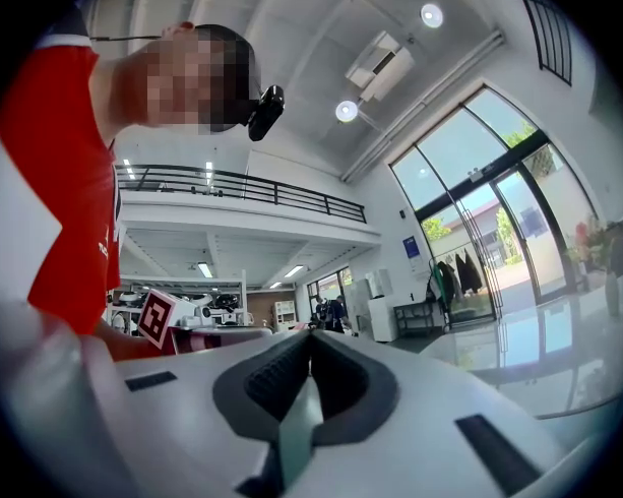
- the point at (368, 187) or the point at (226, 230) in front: point at (226, 230)
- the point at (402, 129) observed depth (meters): 3.3
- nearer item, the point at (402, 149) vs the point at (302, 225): point at (302, 225)
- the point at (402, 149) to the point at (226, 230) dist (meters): 4.9
